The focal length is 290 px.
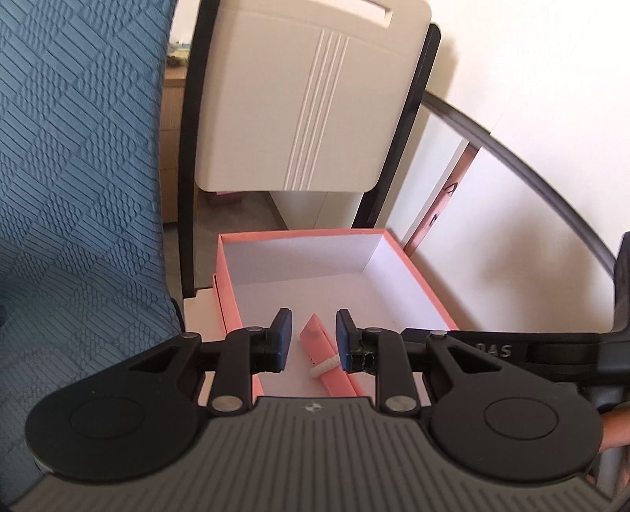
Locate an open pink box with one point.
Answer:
[299,235]

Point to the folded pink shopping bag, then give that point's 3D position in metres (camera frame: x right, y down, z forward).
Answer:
[321, 354], at (0.020, 0.164, 0.401)

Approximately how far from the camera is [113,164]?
290 millimetres

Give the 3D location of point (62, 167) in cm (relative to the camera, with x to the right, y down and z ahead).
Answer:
(-30.2, -9.0, 25.8)

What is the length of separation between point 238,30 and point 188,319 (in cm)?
41.5

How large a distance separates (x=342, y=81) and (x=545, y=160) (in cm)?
32.5

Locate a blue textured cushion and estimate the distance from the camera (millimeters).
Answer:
[79, 177], 276 millimeters

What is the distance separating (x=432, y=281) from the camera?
1.719 ft

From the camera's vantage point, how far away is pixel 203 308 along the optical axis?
1.489ft

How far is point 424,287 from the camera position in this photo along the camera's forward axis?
0.440 meters

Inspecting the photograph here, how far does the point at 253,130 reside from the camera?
0.354 m

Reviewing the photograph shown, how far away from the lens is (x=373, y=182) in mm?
499

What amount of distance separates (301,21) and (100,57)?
0.238 metres

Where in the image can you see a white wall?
(512, 196)

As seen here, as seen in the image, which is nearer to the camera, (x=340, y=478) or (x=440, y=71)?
(x=340, y=478)

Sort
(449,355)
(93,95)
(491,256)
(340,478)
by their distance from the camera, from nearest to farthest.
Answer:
(340,478) < (449,355) < (93,95) < (491,256)

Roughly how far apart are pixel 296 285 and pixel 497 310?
35.5 centimetres

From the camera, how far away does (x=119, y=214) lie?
326 millimetres

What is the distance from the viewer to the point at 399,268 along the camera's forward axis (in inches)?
19.10

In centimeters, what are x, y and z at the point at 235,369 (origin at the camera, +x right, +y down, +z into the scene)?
(-1.9, 3.5, 7.2)
